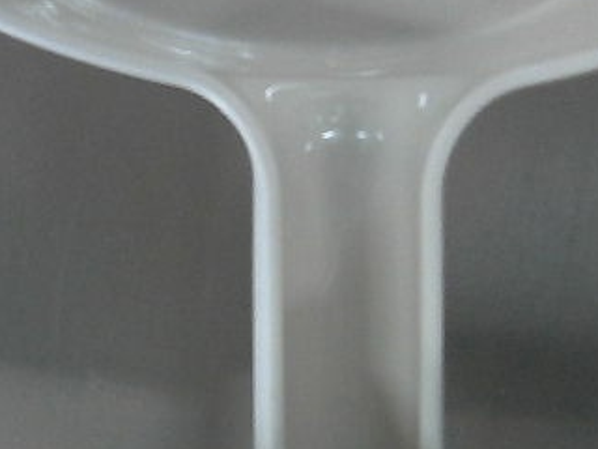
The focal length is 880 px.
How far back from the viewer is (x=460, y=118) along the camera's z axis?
14.9cm

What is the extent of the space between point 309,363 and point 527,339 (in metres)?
0.082

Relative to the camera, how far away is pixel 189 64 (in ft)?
0.537

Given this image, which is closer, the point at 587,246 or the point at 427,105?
the point at 427,105

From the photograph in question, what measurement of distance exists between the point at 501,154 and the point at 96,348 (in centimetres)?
10.8

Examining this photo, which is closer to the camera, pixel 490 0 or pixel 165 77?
pixel 165 77

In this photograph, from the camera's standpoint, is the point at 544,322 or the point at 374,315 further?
the point at 544,322

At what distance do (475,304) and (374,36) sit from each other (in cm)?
6.7

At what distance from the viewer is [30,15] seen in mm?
167

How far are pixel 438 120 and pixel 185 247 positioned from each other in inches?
3.16

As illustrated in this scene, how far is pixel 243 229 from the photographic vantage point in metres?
0.209

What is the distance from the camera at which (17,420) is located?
0.698 ft

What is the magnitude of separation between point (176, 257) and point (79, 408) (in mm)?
45

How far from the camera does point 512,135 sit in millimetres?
209

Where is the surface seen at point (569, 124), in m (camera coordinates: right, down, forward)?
(0.063, -0.023, 0.209)

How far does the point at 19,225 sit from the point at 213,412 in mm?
65

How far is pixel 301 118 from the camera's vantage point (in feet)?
0.507

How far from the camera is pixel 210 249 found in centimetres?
21.0

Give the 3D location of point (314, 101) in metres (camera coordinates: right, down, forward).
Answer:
(0.003, -0.021, 0.155)

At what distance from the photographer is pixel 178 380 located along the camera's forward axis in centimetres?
21.3

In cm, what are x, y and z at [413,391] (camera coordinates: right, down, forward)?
(2.0, 2.8, 14.7)
